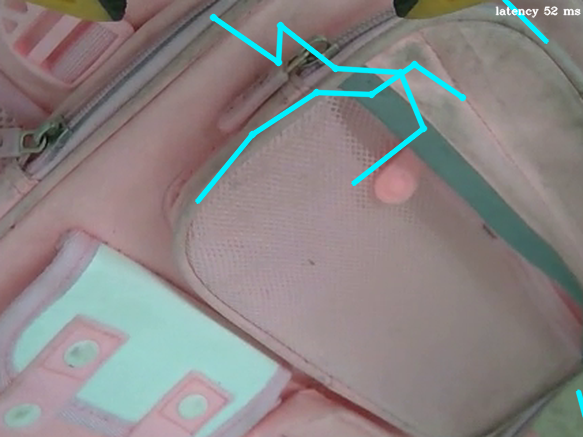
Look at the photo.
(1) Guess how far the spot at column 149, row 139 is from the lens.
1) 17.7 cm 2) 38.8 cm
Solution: 1
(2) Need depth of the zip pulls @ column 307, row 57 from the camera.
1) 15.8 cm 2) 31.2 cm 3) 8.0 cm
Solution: 1
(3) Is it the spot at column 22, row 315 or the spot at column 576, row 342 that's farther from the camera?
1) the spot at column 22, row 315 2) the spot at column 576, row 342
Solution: 2
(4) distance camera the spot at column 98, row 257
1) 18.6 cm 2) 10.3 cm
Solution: 1
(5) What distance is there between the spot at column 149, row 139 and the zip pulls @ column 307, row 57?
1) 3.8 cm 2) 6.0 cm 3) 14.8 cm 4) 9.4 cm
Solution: 2
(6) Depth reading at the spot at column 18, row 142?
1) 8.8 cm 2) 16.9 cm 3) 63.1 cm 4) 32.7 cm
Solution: 2
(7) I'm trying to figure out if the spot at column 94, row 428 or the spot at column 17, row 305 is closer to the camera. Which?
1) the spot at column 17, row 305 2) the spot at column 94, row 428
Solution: 1
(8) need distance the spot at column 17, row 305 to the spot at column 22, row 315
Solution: 0.4 cm
